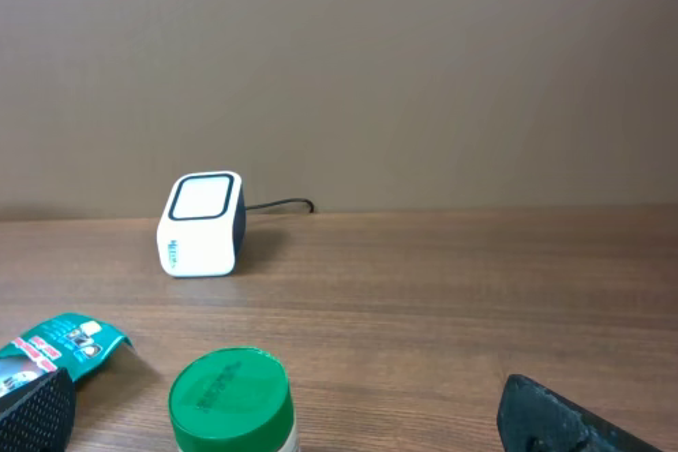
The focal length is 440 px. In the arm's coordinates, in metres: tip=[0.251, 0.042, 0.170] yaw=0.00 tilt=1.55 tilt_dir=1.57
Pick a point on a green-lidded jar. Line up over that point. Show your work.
Green-lidded jar: pixel (231, 403)
Going straight down, the gripper lands: below the image
Gap right in the image ~ -0.040 m
Gap up in the image ~ 0.095 m
Image right, in the arm's axes = (cos(yaw), sin(yaw)) = (cos(0.00), sin(0.00)) = (1.000, 0.000)
Image up, in the arm's axes = (-sin(yaw), cos(yaw)) = (0.000, 1.000)
Move = gap right * image right + gap up * image up = -0.040 * (1.000, 0.000) + 0.095 * (0.000, 1.000) = (-0.040, 0.095) m
Goal = tip + move = (0.251, 0.042) + (-0.040, 0.095) = (0.211, 0.137) m
Distance to move = sqrt((-0.040)**2 + 0.095**2) = 0.103 m
Lined up already (within 0.02 m)? 0.103 >= 0.02, so no
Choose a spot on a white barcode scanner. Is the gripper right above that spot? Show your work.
White barcode scanner: pixel (201, 228)
Going straight down, the gripper lands: below the image
Gap right in the image ~ -0.113 m
Gap up in the image ~ 0.378 m
Image right, in the arm's axes = (cos(yaw), sin(yaw)) = (cos(0.00), sin(0.00)) = (1.000, 0.000)
Image up, in the arm's axes = (-sin(yaw), cos(yaw)) = (0.000, 1.000)
Move = gap right * image right + gap up * image up = -0.113 * (1.000, 0.000) + 0.378 * (0.000, 1.000) = (-0.113, 0.378) m
Goal = tip + move = (0.251, 0.042) + (-0.113, 0.378) = (0.138, 0.420) m
Distance to move = sqrt((-0.113)**2 + 0.378**2) = 0.395 m
Lined up (within 0.02 m)? 0.395 >= 0.02, so no
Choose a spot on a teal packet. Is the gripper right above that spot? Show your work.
Teal packet: pixel (70, 343)
Going straight down, the gripper lands: below the image
Gap right in the image ~ -0.200 m
Gap up in the image ~ 0.220 m
Image right, in the arm's axes = (cos(yaw), sin(yaw)) = (cos(0.00), sin(0.00)) = (1.000, 0.000)
Image up, in the arm's axes = (-sin(yaw), cos(yaw)) = (0.000, 1.000)
Move = gap right * image right + gap up * image up = -0.200 * (1.000, 0.000) + 0.220 * (0.000, 1.000) = (-0.200, 0.220) m
Goal = tip + move = (0.251, 0.042) + (-0.200, 0.220) = (0.051, 0.262) m
Distance to move = sqrt((-0.200)**2 + 0.220**2) = 0.297 m
Lined up (within 0.02 m)? 0.297 >= 0.02, so no
